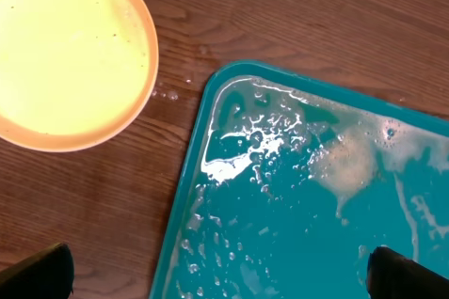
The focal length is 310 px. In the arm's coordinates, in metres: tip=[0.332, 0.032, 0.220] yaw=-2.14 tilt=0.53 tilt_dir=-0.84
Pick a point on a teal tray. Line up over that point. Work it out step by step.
Teal tray: pixel (295, 245)
Where the gripper would land: (185, 196)
Offset right in the picture: about 0.120 m
Offset up in the picture: about -0.055 m
Picture right, in the arm's axes = (cos(yaw), sin(yaw)) = (cos(-2.14), sin(-2.14)) = (-0.539, -0.842)
Picture up, in the arm's axes = (-sin(yaw), cos(yaw)) = (0.842, -0.539)
Move = offset right * picture right + offset up * picture up = 0.120 * (-0.539, -0.842) + (-0.055) * (0.842, -0.539) = (-0.111, -0.071) m
New position = tip + move = (0.332, 0.032) + (-0.111, -0.071) = (0.221, -0.039) m
Distance to move = sqrt((-0.111)^2 + (-0.071)^2) = 0.132 m
Lined up to begin with (within 0.02 m)? 0.132 >= 0.02, so no
